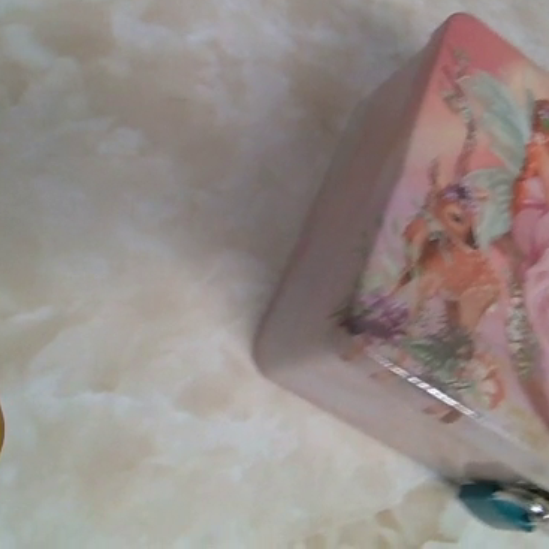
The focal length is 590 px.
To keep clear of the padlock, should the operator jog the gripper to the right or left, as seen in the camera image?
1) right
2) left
2) left
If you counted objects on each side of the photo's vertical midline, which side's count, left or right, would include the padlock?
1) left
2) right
2) right
